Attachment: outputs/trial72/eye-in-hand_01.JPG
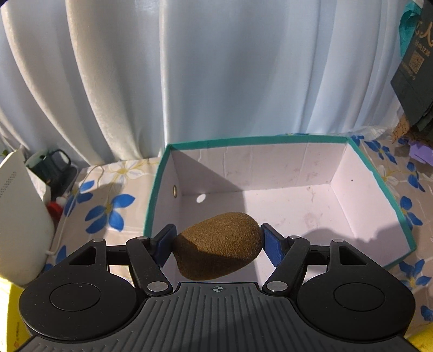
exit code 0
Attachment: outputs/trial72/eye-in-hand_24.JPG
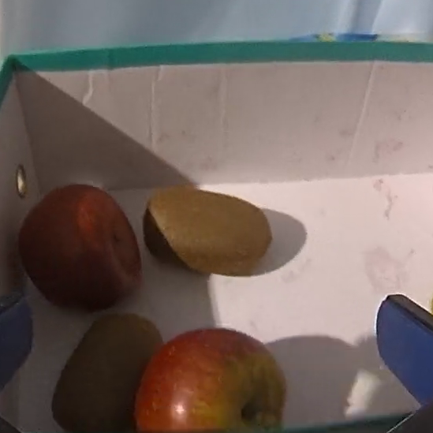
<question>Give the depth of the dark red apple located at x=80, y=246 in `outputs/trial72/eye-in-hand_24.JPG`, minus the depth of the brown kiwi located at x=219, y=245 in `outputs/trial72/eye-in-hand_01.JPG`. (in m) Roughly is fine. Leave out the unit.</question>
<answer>0.16</answer>
